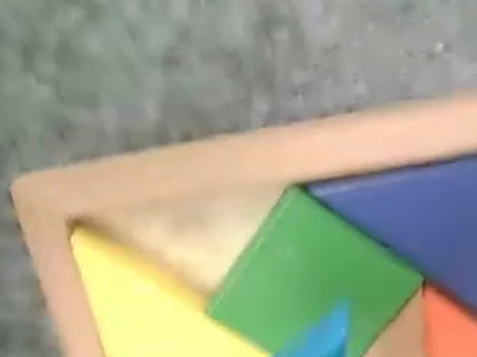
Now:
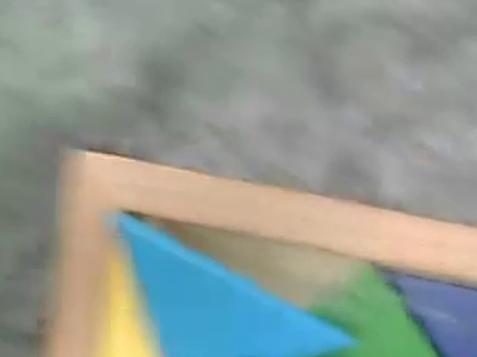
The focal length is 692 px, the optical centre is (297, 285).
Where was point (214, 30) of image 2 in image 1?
out of view
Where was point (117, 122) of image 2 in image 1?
[39, 7]
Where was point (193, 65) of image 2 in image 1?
out of view
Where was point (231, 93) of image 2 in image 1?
out of view
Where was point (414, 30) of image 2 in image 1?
out of view
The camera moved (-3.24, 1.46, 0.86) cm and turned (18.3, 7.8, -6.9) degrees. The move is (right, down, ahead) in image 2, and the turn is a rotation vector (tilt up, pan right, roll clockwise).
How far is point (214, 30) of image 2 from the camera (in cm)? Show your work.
Match in image 1: out of view, so can't triangulate
Estimated depth ≈ 13.6 cm
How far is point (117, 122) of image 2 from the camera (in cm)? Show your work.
Match in image 1: (39, 7)
Lens distortion: small
With the camera's turn undone = (39, 7) rotated by (-18.3, -7.8, 6.9) degrees = (-27, 200)
Shift in x = -27 − 117 = -144 px
Pixels from centre = -27 − 297 = -324 px
Depth = (focal length × move right − pixels from centre × move ahead) / shift = (692 × (-3.24) − (-324) × 0.86) / (-144) = (-2242.08 − (-278.64)) / (-144) = -1963.44 / (-144) = 13.6 cm
